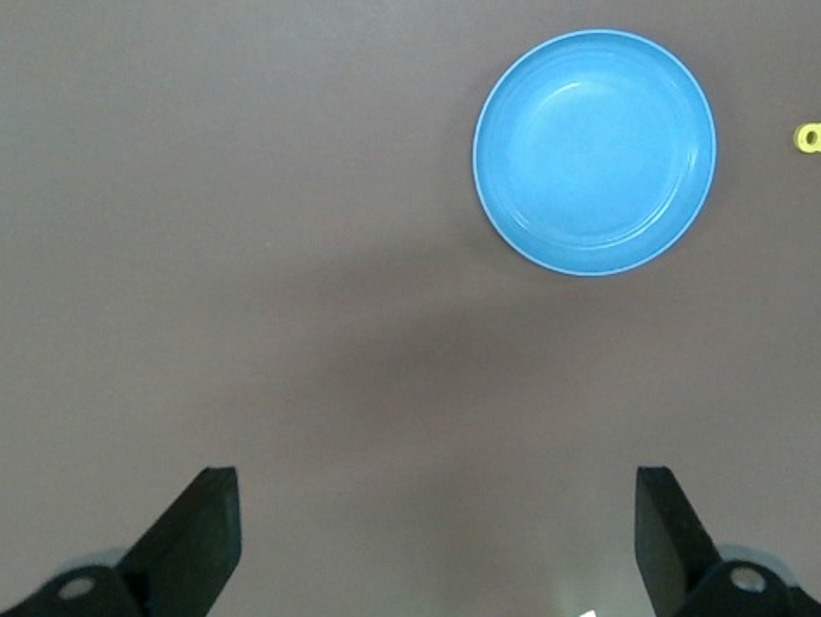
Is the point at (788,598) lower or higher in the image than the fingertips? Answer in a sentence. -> The point at (788,598) is lower in the image.
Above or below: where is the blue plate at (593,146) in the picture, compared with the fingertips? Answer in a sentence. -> The blue plate at (593,146) appears above the fingertips in the picture.
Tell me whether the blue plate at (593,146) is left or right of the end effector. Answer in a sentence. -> Relative to my fingers, the blue plate is on my right.
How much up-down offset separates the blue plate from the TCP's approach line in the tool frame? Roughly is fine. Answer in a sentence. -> The vertical component of the blue plate's offset from the gripper axis, in the wrist image, is 95 millimetres up.
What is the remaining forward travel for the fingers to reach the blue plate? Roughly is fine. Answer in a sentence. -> To be level with the blue plate, the gripper must still advance 400 millimetres.
